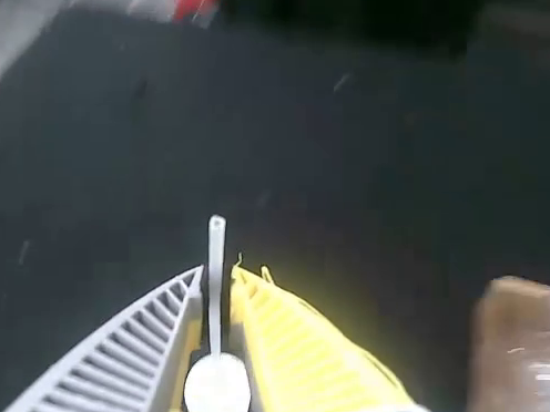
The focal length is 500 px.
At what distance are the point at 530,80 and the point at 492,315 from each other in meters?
0.253

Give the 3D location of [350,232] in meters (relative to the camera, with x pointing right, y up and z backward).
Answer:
(0.063, -0.021, -0.421)

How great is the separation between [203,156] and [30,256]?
177 millimetres

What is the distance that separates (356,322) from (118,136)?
0.970ft

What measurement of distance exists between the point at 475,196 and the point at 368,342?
0.509ft

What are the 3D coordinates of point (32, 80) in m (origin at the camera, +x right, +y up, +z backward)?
(-0.275, 0.143, -0.560)

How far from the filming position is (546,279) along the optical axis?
38.8 centimetres

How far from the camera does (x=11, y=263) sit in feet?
1.434

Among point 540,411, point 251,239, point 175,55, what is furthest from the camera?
point 175,55

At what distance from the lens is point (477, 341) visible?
1.217 ft

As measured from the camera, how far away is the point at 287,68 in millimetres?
532

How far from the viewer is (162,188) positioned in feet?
1.521

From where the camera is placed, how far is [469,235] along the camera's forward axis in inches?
16.11

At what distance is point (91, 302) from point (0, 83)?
0.313 m

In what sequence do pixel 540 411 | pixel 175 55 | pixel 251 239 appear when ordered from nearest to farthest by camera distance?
pixel 540 411, pixel 251 239, pixel 175 55

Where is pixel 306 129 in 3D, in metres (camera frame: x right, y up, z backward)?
(0.031, 0.075, -0.485)

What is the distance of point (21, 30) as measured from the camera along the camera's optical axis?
1.783 meters

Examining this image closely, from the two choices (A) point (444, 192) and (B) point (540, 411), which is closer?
(B) point (540, 411)

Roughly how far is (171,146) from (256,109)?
0.094 meters

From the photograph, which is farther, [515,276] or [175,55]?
[175,55]

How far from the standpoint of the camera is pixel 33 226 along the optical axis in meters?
0.454

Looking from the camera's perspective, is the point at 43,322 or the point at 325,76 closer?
the point at 43,322

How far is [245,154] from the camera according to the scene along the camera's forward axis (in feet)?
1.563
